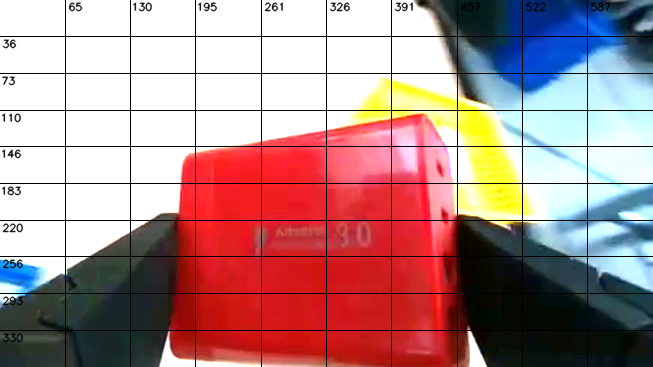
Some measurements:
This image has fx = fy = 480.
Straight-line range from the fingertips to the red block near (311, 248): 0.8 inches.
